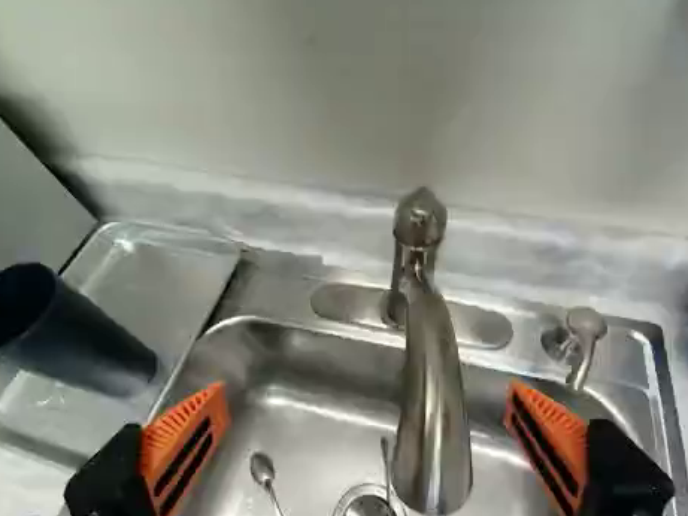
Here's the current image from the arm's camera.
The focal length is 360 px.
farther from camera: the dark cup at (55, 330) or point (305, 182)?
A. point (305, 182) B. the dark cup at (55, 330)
A
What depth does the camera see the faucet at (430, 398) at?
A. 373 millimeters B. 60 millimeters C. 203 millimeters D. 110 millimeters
C
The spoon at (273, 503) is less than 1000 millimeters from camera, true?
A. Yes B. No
A
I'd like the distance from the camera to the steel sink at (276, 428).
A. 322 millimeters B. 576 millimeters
B
